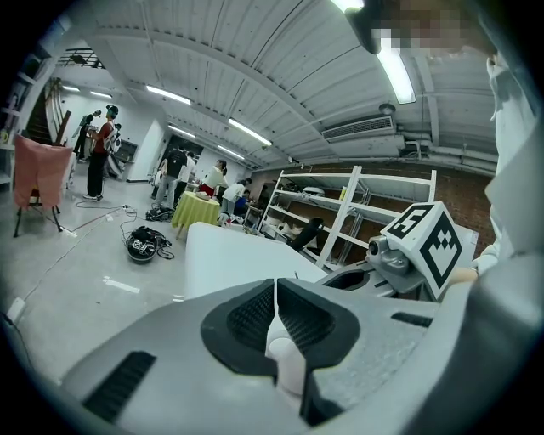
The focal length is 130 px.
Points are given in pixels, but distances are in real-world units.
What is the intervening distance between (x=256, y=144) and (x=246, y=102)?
81.31 inches

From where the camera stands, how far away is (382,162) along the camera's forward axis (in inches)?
72.98

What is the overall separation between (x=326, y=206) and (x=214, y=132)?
4.90 m

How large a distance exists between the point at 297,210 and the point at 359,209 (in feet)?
5.86

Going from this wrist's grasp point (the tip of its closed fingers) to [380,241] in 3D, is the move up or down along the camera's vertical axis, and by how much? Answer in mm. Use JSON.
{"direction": "up", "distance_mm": 21}

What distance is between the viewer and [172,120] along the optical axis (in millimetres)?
3552

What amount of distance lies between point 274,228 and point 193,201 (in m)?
1.70

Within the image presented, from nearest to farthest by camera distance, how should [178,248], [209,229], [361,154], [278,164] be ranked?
[209,229], [178,248], [361,154], [278,164]

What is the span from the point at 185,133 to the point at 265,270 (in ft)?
20.52

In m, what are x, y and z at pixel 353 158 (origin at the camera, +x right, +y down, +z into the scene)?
(1.615, -1.178, 2.260)

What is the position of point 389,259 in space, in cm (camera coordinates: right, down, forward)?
(13.7, 5.1, 11.8)

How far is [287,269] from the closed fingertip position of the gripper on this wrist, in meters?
0.46

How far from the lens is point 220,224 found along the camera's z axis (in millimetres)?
2964

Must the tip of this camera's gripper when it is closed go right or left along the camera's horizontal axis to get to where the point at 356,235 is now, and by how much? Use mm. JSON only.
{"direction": "right", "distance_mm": 1373}

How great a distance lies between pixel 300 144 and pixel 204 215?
3.08 m

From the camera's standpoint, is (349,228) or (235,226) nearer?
(349,228)

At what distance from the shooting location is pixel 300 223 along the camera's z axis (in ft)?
9.99

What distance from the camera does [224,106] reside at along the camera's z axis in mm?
2581

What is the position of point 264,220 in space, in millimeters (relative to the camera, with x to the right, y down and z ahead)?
(-237, 114, 3379)

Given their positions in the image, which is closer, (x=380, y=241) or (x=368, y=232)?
(x=380, y=241)

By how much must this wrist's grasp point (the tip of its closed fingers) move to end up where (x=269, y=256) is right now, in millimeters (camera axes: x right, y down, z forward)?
(-27, 139, 491)

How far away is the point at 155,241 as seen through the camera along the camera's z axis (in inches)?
50.66

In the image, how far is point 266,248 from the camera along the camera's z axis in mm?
686

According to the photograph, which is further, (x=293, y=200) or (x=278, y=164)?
(x=278, y=164)

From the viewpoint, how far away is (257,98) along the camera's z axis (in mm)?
2087

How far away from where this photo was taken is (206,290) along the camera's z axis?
0.834 ft

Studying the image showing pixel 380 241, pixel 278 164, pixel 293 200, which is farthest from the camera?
pixel 278 164
